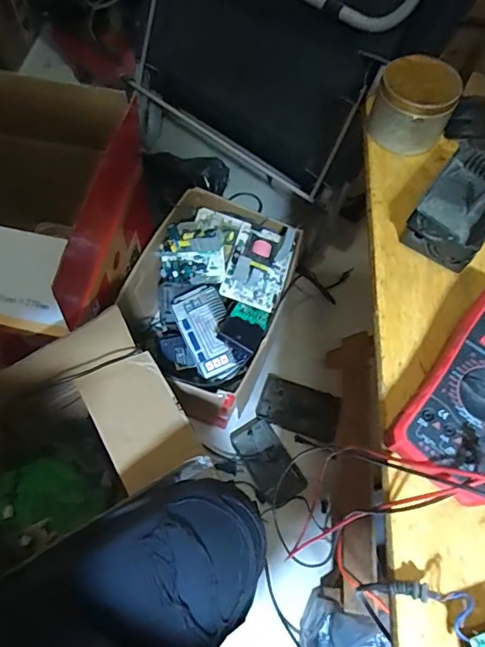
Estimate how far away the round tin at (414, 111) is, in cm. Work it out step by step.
Edges: (433, 57), (389, 151)
True size ≈ 11.4 cm
Apparent size = √((433 − 389)² + (151 − 57)²) = 104 px
Focal length ≈ 480 px
Distance = focal length × true size ÷ apparent size = 480 × 11.4 ÷ 104 = 52.6 cm
